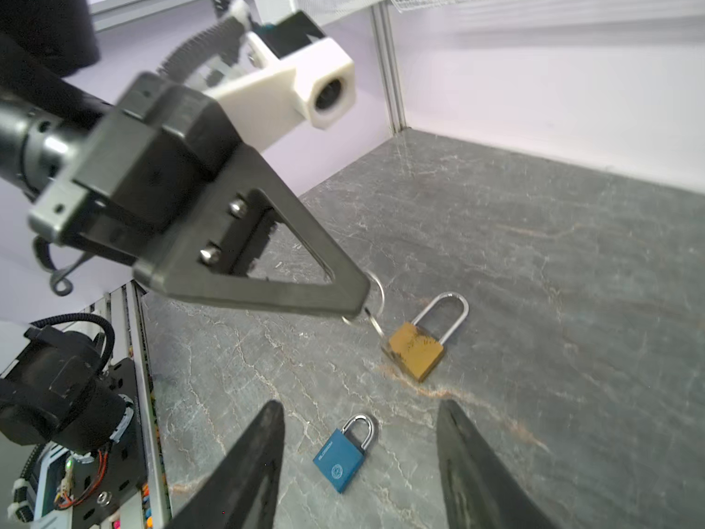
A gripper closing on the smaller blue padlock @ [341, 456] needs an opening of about 3.7 cm.
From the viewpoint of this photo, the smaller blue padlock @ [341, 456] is 29.1 cm away.
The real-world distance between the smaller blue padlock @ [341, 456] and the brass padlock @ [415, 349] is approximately 12.2 cm.
